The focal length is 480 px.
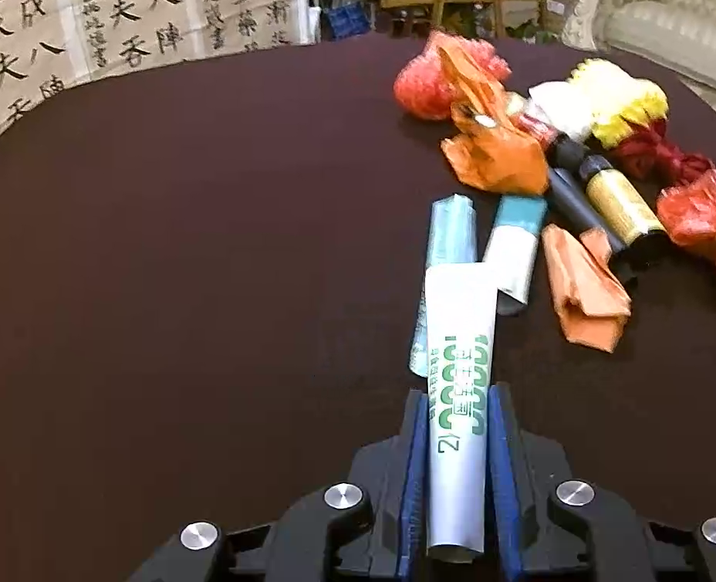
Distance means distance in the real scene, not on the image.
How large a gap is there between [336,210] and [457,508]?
0.168 metres

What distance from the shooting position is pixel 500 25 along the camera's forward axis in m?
1.319

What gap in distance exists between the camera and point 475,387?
11.8cm

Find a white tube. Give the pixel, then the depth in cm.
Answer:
[460,379], 12.0 cm

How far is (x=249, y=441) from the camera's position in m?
0.154

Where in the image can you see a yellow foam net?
(621,101)

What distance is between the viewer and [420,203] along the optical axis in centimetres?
23.5

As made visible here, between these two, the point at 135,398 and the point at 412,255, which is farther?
the point at 412,255

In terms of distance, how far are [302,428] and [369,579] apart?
9.2cm

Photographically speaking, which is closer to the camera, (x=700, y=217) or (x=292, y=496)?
(x=292, y=496)

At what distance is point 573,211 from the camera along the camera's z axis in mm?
199

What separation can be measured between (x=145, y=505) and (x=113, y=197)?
209 mm

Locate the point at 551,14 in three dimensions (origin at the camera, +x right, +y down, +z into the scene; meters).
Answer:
(1.087, -1.696, 2.336)

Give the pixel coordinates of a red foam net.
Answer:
(424, 89)

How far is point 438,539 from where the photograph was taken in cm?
9.7

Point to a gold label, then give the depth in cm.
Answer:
(617,201), 19.4 cm

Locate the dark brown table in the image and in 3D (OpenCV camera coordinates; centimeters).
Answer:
[143,262], at (-11.2, -1.4, 22.6)

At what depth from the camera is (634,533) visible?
0.059 m

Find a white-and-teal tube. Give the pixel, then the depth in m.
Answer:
(515, 250), 0.189 m

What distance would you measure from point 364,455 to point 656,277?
16.4 centimetres

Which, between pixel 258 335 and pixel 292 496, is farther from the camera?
pixel 258 335

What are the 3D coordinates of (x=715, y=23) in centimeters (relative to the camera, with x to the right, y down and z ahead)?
(124.7, -101.2, 115.4)

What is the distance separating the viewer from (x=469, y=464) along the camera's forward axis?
106 mm
